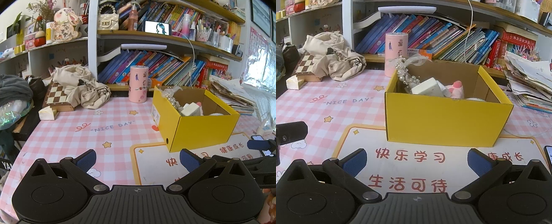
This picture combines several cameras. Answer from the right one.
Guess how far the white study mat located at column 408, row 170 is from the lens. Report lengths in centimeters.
Roughly 27.3 cm

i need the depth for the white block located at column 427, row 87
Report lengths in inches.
Roughly 11.9 in

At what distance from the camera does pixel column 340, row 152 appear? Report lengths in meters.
Roughly 0.289 m

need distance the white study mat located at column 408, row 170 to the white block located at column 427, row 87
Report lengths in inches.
Roughly 6.3 in

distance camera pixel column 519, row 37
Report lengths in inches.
Roughly 22.3 in

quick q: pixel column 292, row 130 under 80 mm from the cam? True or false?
False

